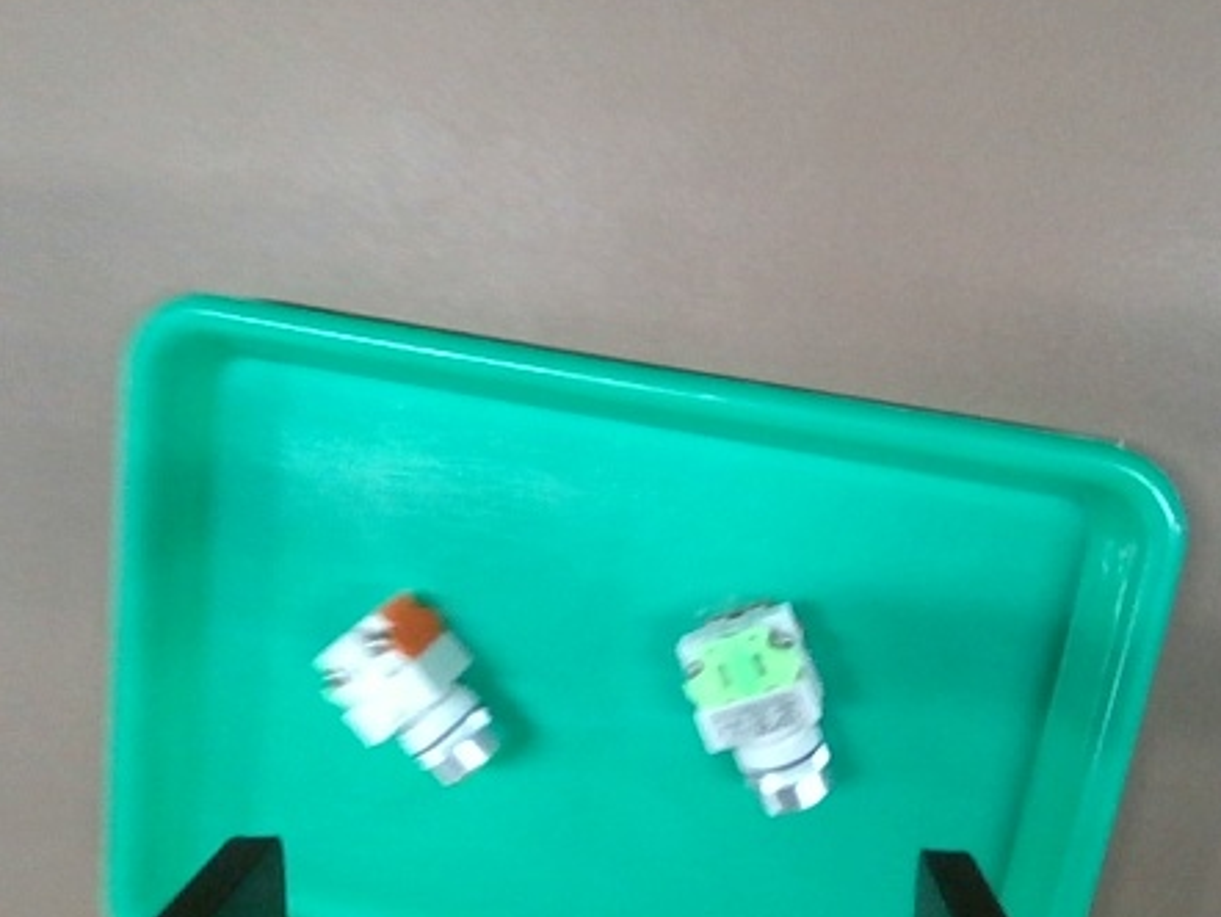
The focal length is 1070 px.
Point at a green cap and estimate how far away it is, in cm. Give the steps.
Pixel: (750, 683)
Endpoints: (726, 613), (796, 811)
Size in the image = √((796 - 726)² + (811 - 613)²) = 210 px
Physical size ≈ 6.6 cm
Distance = focal length × physical size / size in the image = 1070 × 6.6 / 210 = 33.6 cm
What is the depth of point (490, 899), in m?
0.40
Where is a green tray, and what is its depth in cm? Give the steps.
Pixel: (609, 493)
Endpoints: (110, 652), (1113, 815)
Size in the image = √((1113 - 110)² + (815 - 652)²) = 1016 px
Physical size ≈ 33.7 cm
Distance = focal length × physical size / size in the image = 1070 × 33.7 / 1016 = 35.5 cm
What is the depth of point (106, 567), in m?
0.39
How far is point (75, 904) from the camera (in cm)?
42.3
